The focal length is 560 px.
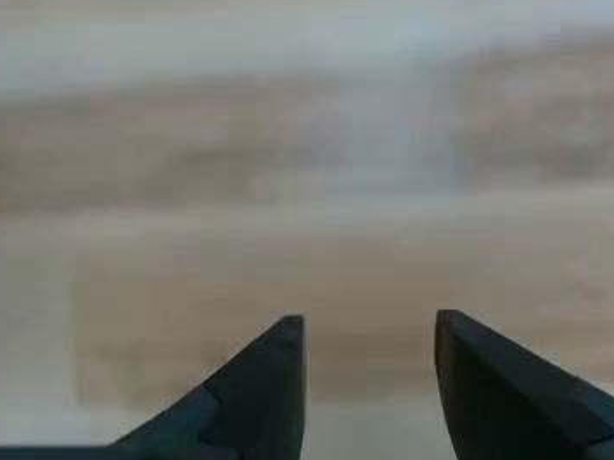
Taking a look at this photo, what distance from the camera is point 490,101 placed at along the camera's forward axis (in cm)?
12.8

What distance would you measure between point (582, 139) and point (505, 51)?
2.6 cm

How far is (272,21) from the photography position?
13.3 cm

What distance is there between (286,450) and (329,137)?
0.074 metres

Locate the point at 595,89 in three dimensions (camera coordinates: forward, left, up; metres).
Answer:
(0.126, -0.066, 0.032)

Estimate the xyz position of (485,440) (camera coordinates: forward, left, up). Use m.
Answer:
(0.082, -0.026, -0.031)

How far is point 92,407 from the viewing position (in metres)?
0.132

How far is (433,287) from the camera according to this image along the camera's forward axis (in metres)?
0.127

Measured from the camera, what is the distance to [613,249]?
12.4 centimetres

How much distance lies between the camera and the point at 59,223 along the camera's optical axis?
135 mm

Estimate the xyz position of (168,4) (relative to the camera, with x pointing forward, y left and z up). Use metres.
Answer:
(0.135, 0.033, 0.054)

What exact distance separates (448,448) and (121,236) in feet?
0.295

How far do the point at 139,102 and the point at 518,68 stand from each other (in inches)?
3.49

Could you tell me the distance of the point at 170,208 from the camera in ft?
0.435

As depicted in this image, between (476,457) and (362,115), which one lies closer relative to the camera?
(476,457)

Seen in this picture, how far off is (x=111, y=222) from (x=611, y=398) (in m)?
0.109

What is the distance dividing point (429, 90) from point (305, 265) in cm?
4.9

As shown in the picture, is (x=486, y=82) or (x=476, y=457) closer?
(x=476, y=457)

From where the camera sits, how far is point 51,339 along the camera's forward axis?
0.134 metres

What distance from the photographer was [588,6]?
4.99 inches

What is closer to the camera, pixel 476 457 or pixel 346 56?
pixel 476 457
